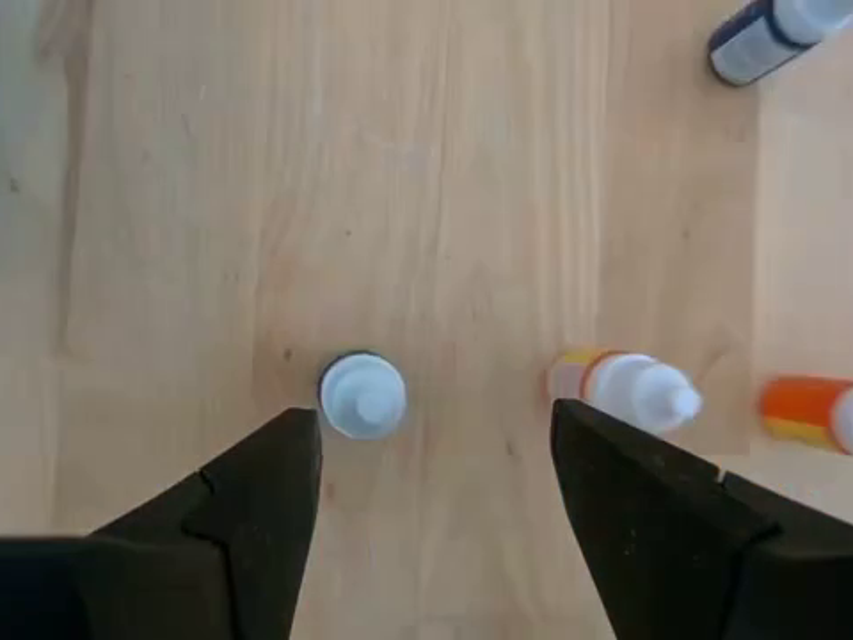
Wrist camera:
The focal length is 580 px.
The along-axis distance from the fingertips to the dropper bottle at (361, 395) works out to 0.023 m.
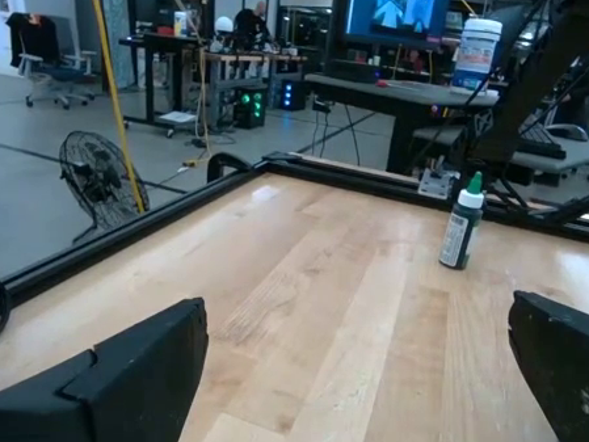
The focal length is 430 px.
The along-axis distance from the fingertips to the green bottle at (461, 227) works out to 0.393 m.
